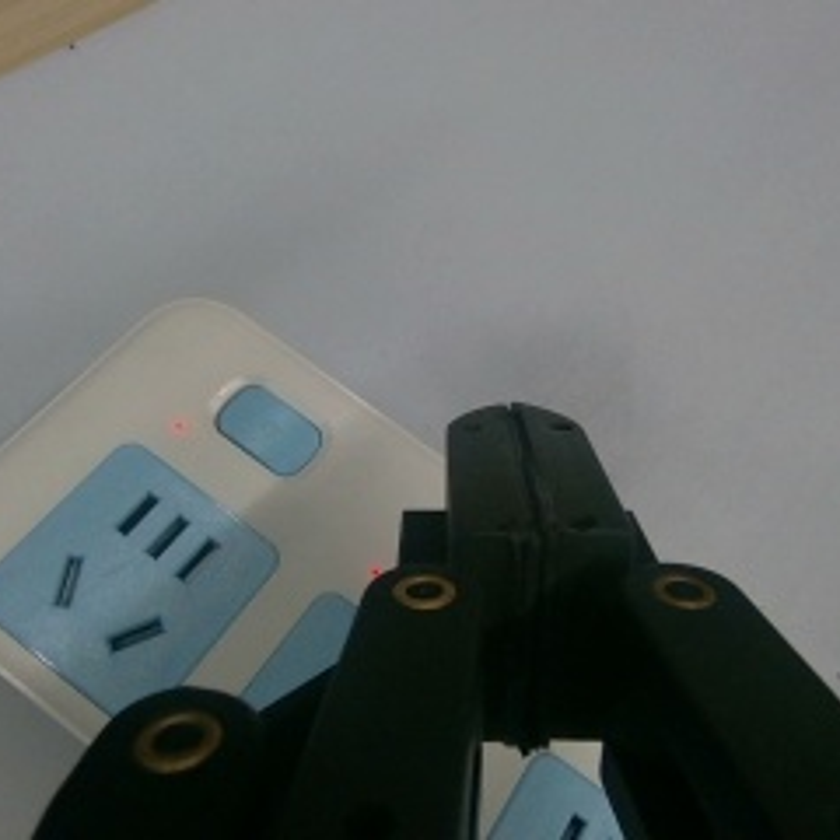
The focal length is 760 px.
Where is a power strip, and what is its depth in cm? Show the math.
Location: (152, 551)
Opposite edges: (35, 702), (314, 365)
Size in the image = √((314 − 35)² + (702 − 365)²) = 438 px
Actual size ≈ 7.1 cm
Depth = focal length × actual size ÷ size in the image = 760 × 7.1 ÷ 438 = 12.3 cm
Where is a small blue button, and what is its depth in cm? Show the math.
Location: (260, 421)
Opposite edges: (228, 399), (310, 459)
Size in the image = √((310 − 228)² + (459 − 399)²) = 102 px
Actual size ≈ 1.8 cm
Depth = focal length × actual size ÷ size in the image = 760 × 1.8 ÷ 102 = 13.4 cm
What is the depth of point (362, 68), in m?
0.219
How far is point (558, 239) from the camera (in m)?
0.204
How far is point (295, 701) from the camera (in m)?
0.067
